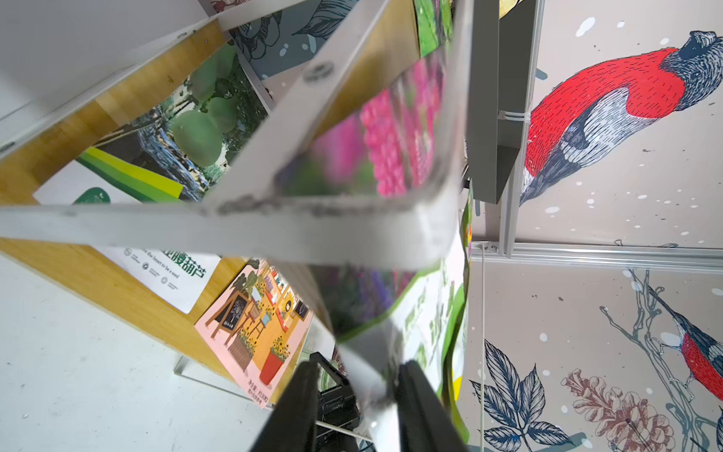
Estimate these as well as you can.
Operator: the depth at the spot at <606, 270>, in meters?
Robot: 0.709 meters
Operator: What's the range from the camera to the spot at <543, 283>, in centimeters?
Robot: 74.3 centimeters
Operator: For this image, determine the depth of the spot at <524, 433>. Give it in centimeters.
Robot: 62.6 centimeters
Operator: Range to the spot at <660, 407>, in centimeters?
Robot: 57.4 centimeters
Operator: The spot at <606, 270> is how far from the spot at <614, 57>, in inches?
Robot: 19.9 inches
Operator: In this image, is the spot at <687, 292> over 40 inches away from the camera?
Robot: nope
